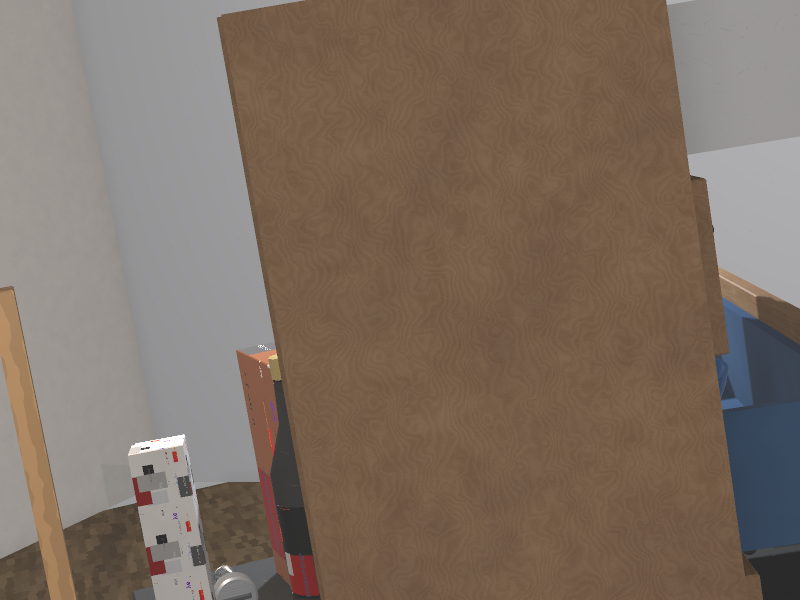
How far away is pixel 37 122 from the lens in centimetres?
534.6

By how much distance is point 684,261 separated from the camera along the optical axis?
0.727 m

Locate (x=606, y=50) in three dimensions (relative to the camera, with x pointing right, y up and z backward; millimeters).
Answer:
(109, 132, -713)

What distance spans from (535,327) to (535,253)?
4.0 centimetres

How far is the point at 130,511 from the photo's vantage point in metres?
5.410

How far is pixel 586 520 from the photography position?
747 millimetres

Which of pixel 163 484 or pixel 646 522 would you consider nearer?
pixel 646 522

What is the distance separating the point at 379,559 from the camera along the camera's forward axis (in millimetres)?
753

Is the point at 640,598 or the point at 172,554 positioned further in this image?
the point at 172,554

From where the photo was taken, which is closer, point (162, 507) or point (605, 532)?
point (605, 532)

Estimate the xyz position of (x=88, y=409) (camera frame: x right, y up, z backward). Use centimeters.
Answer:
(-126.1, -44.3, -546.8)

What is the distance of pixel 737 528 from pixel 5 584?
433.2cm

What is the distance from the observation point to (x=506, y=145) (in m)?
0.721

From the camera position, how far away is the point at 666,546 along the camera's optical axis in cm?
74.8

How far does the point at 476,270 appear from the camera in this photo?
0.730 metres

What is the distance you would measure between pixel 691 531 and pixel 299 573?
41.1cm

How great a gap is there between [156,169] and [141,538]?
1500 mm
